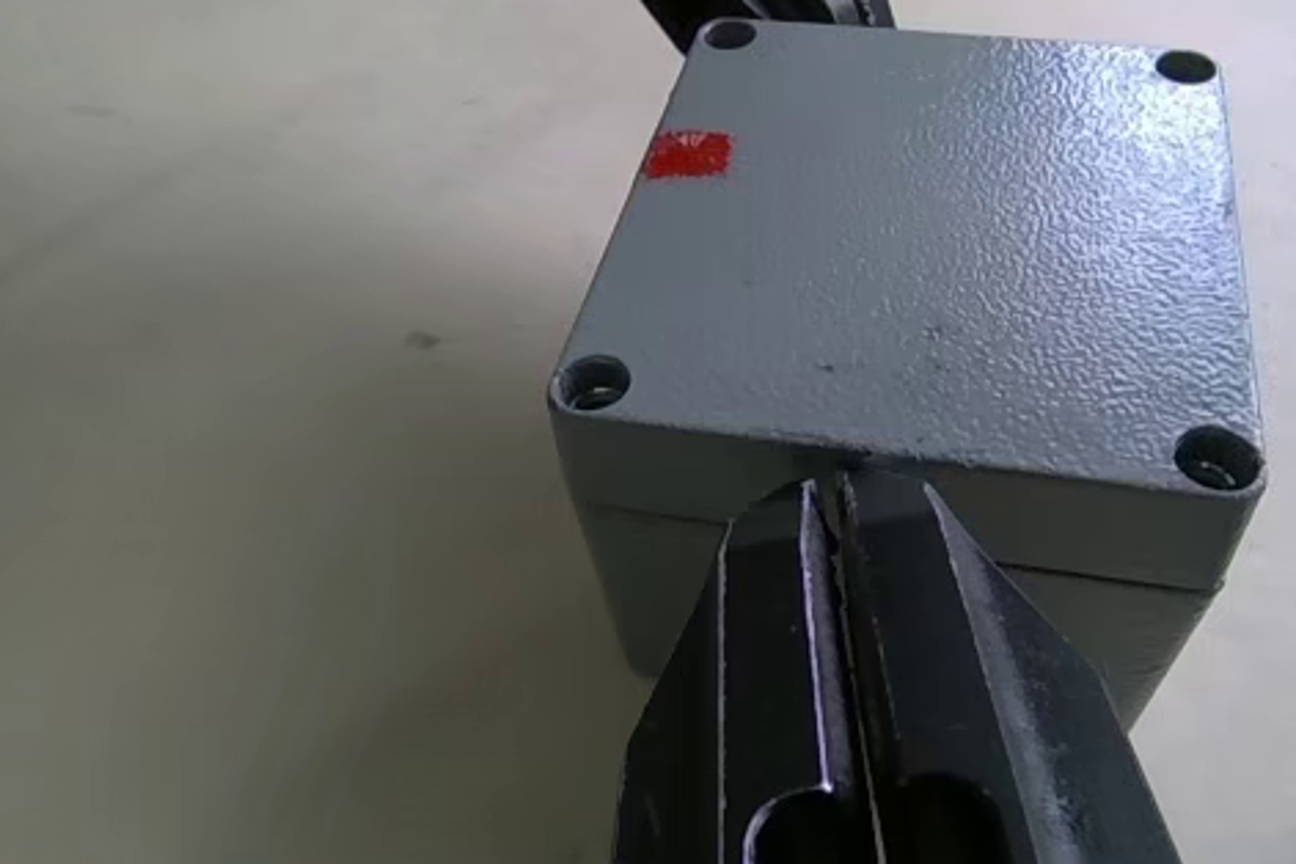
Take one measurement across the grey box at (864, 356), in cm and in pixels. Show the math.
Real size ~ 6.5 cm
Endpoints: (574, 328), (1256, 395)
Size in the image = sqrt((1256 - 574)**2 + (395 - 328)**2) = 685 px
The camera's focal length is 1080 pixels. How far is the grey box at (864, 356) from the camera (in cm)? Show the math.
Distance from the camera = focal length * real size / size in the image = 1080 * 6.5 / 685 = 10.2 cm
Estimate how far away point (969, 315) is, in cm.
10.6
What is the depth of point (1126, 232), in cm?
11.3
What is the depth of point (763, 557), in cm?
9.1
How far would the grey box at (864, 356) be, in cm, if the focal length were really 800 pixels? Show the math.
Distance from the camera = focal length * real size / size in the image = 800 * 6.5 / 685 = 7.6 cm
